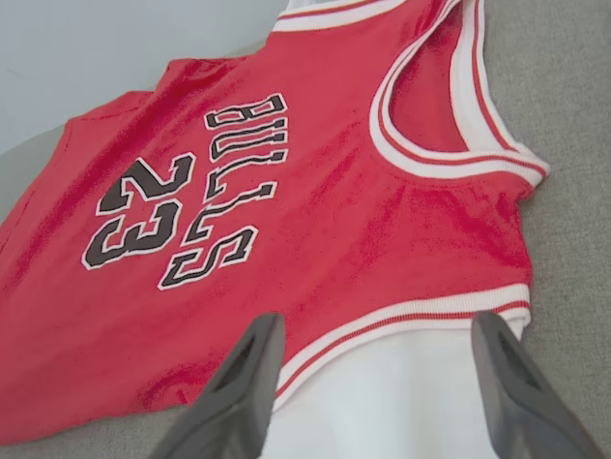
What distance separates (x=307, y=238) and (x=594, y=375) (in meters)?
0.146

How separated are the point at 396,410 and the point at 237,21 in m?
0.551

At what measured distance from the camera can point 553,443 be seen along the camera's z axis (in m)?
0.067

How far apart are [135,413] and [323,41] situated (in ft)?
0.894

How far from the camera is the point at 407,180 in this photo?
0.236 m

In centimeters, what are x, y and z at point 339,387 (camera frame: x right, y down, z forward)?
(1.4, 6.6, 19.5)

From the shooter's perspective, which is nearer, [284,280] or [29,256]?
[284,280]

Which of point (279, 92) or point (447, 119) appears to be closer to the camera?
point (447, 119)

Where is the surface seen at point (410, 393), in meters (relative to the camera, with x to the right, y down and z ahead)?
(0.041, 0.065, 0.179)

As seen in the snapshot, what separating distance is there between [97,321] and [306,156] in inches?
6.32

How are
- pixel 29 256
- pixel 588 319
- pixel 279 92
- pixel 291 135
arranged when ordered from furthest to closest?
pixel 29 256, pixel 279 92, pixel 291 135, pixel 588 319

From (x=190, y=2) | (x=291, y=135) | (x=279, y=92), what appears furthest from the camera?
(x=190, y=2)

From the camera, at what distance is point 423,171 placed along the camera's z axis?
0.231m

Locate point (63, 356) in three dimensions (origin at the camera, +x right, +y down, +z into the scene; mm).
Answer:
(-143, 77, 303)

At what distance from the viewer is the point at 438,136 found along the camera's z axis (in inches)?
9.63

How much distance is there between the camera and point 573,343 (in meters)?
0.163

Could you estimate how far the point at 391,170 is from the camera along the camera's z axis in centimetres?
24.5

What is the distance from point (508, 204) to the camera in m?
0.188

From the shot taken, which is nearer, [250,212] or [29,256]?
[250,212]

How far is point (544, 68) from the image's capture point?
0.242 m

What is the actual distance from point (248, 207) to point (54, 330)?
0.153 meters

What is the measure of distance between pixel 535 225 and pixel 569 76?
0.301 ft

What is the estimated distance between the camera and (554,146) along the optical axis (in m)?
0.211
